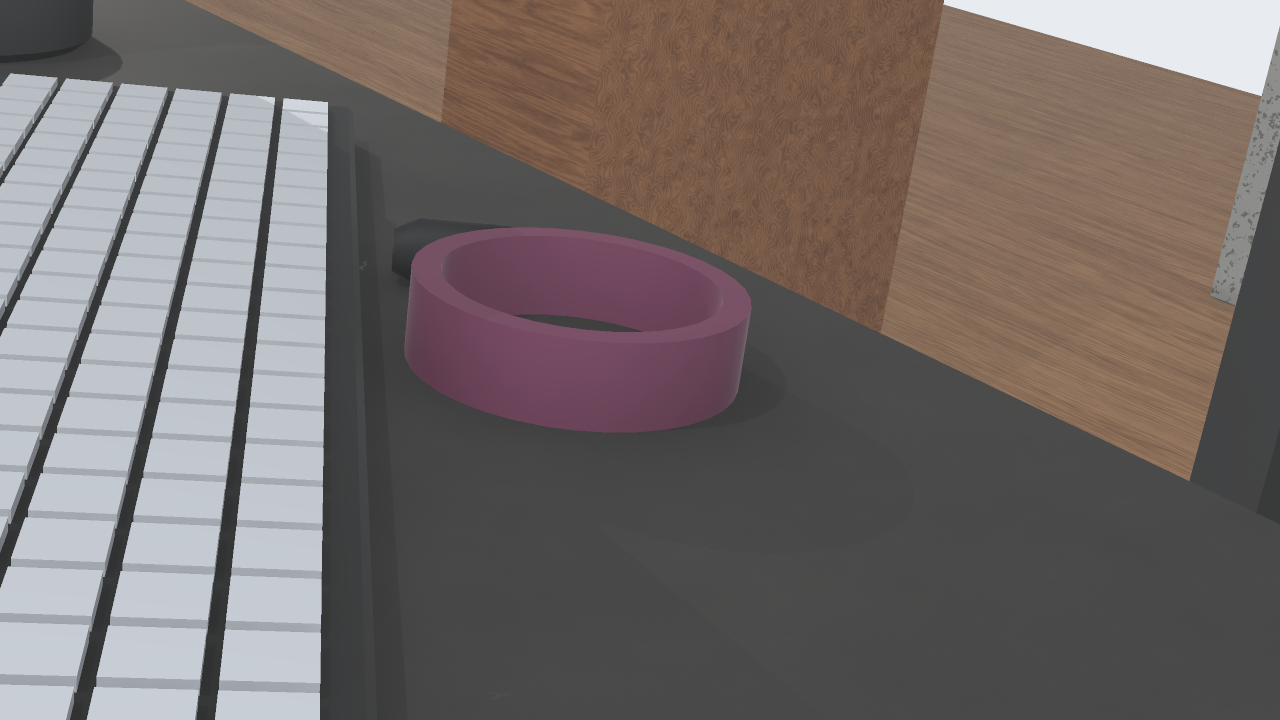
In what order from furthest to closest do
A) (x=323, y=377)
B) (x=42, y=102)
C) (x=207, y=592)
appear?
1. (x=42, y=102)
2. (x=323, y=377)
3. (x=207, y=592)

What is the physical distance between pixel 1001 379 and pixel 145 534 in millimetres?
2287

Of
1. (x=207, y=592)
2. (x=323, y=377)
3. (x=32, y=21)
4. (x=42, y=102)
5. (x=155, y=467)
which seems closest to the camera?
(x=207, y=592)

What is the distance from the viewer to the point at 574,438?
0.438m

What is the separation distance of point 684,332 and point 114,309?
0.458ft

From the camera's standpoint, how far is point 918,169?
3.655 meters

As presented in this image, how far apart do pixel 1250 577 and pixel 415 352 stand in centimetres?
21.3

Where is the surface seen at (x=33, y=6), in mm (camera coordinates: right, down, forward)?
(-242, -141, 710)

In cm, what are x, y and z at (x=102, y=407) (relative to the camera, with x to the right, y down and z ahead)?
(-11.4, 1.0, 37.7)

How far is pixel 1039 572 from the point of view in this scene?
0.402 m

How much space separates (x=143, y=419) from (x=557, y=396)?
4.08 inches

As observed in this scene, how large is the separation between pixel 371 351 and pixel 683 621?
0.150 meters

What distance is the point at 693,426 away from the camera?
455 millimetres

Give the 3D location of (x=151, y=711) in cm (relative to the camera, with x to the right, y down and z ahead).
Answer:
(-7.6, 5.4, 27.5)

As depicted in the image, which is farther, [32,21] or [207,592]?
[32,21]

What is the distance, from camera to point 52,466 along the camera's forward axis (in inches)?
13.73

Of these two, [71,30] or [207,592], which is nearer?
[207,592]

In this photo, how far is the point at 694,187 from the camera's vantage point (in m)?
1.841

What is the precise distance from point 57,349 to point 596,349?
0.125 m

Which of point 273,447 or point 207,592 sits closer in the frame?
point 207,592

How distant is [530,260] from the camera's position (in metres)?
0.511

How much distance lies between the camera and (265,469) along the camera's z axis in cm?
36.0

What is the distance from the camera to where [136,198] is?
0.525 m
